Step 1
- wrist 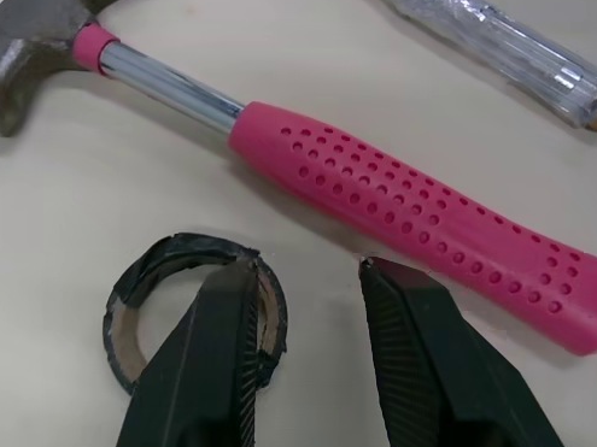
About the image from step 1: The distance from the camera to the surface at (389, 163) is 122 millimeters.
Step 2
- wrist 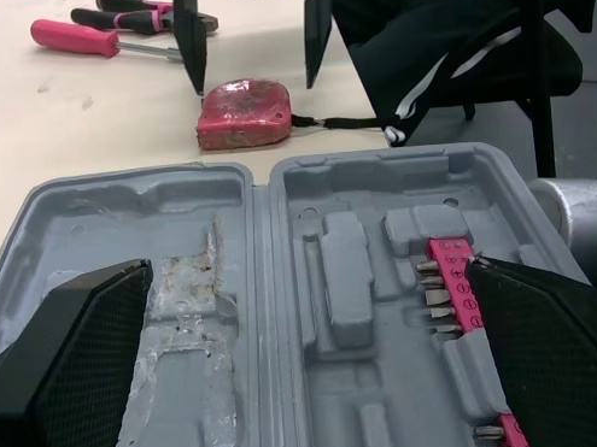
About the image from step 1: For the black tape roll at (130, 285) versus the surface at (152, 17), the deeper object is the surface at (152, 17).
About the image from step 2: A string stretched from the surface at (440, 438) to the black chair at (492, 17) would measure 866 millimeters.
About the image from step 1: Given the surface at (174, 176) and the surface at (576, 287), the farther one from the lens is the surface at (174, 176).
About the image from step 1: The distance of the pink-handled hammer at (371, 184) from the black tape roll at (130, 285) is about 64 millimeters.
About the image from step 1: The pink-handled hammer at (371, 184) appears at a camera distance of 118 millimeters.
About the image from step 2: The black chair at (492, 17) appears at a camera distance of 849 millimeters.
